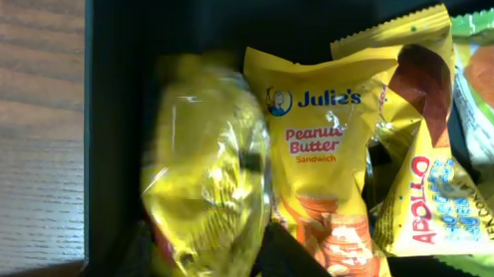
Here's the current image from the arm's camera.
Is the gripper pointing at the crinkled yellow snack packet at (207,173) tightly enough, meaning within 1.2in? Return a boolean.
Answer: true
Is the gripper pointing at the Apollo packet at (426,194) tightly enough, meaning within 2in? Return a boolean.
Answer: false
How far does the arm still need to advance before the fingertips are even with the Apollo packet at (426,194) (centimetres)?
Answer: 3.2cm
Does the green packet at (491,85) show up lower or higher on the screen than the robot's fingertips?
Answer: higher
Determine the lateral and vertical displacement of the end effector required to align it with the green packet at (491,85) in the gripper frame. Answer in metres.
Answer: right 0.122m, then up 0.027m
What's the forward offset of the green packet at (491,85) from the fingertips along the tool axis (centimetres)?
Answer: 5.9cm
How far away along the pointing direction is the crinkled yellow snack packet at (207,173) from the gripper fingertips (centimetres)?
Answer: 1.4cm
